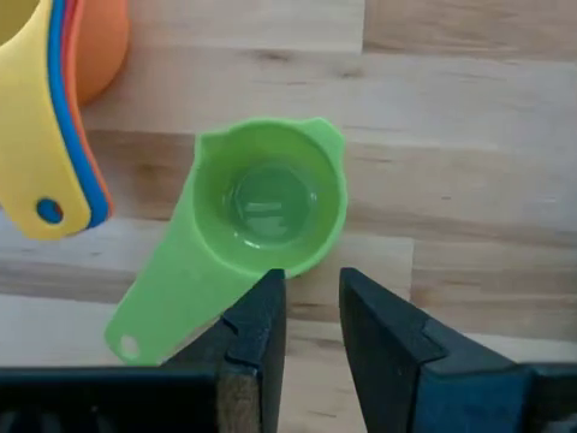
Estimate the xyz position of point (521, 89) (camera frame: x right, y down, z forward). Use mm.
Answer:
(111, -61, 188)

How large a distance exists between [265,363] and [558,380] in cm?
3.9

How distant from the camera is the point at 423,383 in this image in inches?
2.25

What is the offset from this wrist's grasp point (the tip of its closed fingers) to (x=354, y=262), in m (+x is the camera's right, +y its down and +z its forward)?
(0.024, 0.004, 0.083)

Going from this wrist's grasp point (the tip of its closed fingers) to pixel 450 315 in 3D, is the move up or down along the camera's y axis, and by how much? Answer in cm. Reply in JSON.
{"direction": "down", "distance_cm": 2.9}

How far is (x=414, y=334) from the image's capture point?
67 mm

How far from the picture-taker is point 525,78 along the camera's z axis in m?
0.188

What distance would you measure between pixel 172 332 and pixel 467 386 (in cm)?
14.4

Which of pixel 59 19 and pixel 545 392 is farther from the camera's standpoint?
pixel 59 19

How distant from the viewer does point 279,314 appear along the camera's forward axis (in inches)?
3.09

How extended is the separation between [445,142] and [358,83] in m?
0.051

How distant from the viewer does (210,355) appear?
60 mm

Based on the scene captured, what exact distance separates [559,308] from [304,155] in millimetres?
143

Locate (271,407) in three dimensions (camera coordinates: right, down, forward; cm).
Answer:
(-0.3, 3.5, 7.1)

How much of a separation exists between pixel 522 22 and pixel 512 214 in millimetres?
92

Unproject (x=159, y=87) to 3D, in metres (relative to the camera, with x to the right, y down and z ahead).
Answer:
(-0.066, -0.065, 0.195)

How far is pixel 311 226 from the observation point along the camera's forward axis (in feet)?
0.577

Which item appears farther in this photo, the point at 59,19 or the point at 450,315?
the point at 450,315

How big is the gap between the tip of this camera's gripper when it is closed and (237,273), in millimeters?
59

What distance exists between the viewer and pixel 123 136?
196mm

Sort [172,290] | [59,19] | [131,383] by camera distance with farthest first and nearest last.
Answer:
[172,290] > [59,19] > [131,383]

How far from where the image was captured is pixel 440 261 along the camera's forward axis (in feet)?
0.624

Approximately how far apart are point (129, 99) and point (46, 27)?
0.063 metres

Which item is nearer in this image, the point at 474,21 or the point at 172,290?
the point at 172,290

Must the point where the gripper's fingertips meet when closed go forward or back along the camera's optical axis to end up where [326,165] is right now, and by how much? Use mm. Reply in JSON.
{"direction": "forward", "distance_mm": 51}

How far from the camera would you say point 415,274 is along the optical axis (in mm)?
191

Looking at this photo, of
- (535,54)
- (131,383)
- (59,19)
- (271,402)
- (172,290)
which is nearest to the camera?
(131,383)
